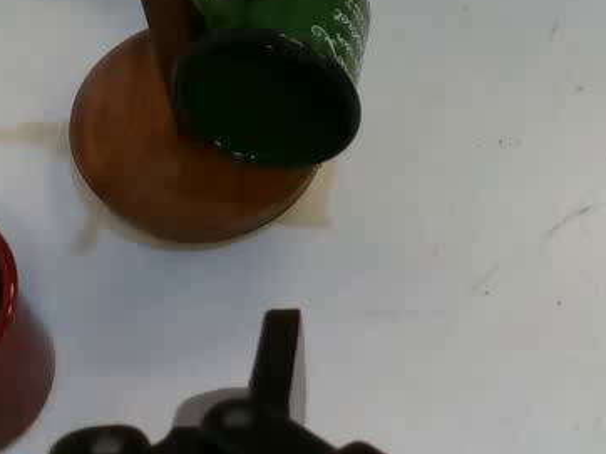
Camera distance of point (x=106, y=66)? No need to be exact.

Around 60 cm.

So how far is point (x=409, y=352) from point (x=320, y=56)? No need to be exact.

About 16 cm, straight-line.

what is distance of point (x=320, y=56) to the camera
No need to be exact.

Estimated at 45 cm.

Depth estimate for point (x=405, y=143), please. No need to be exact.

It's roughly 57 cm from the lens.

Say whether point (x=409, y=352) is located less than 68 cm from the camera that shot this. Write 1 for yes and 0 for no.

1

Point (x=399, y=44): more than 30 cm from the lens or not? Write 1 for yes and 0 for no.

1

